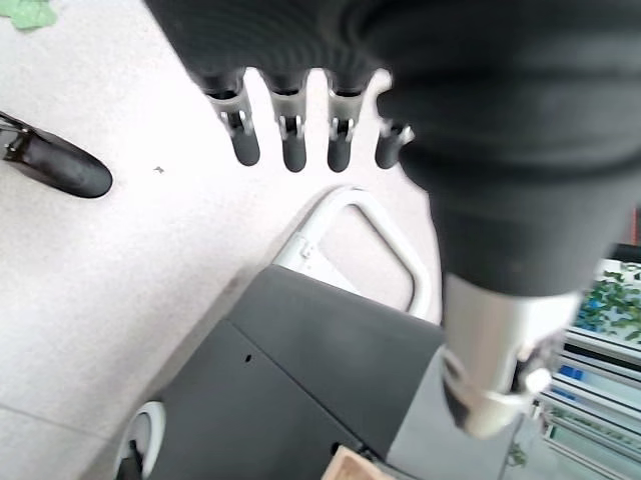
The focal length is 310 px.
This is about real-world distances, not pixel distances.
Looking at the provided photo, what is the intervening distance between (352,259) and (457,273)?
694 mm

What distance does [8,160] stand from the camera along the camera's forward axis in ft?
1.22

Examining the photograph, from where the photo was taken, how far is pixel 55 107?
0.42 m

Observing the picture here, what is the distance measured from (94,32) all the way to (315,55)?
553mm

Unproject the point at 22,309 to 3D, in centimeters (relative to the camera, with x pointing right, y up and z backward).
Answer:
(-40.1, -6.5, -40.9)

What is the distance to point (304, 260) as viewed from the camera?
2.032 feet

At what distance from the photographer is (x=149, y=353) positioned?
0.50 meters

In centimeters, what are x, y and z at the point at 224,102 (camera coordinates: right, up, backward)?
(-4.2, 6.3, -12.6)

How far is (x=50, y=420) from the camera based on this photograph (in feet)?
1.41

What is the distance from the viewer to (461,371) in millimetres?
83

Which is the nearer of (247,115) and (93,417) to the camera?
(247,115)

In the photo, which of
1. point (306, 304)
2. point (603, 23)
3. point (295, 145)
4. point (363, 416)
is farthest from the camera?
point (306, 304)

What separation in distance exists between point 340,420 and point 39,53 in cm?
57.7

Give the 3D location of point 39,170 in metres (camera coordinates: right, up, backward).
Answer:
(-0.362, 0.112, -0.392)

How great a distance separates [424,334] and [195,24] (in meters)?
0.28

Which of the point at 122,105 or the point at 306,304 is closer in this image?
the point at 306,304

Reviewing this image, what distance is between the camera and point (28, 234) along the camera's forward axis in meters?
0.41

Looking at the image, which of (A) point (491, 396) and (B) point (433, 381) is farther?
(B) point (433, 381)

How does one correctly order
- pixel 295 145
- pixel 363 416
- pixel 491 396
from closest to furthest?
pixel 491 396
pixel 295 145
pixel 363 416

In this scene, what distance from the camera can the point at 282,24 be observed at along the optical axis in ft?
0.21

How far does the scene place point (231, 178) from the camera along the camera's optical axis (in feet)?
1.83

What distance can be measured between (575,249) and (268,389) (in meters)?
0.34

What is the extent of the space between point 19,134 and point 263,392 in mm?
417
